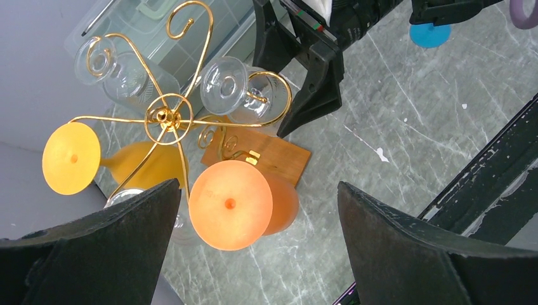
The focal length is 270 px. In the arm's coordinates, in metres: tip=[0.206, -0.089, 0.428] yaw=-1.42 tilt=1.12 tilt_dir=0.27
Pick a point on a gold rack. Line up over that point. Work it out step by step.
Gold rack: pixel (163, 115)
Spot straight below the gripper: (316, 208)
Gap right in the picture ~ -0.130 m
Gap up in the picture ~ 0.084 m
Picture right, in the arm's axes = (cos(yaw), sin(yaw)) = (cos(-1.42), sin(-1.42)) = (0.150, -0.989)
Picture up, in the arm's axes = (-sin(yaw), cos(yaw)) = (0.989, 0.150)
Move = gap right * picture right + gap up * picture up = -0.130 * (0.150, -0.989) + 0.084 * (0.989, 0.150) = (0.064, 0.141) m
Goal = tip + move = (0.206, -0.089) + (0.064, 0.141) = (0.270, 0.052) m
Length of the move = sqrt(0.064**2 + 0.141**2) = 0.155 m
Already lined up (within 0.02 m)? 0.155 >= 0.02, so no
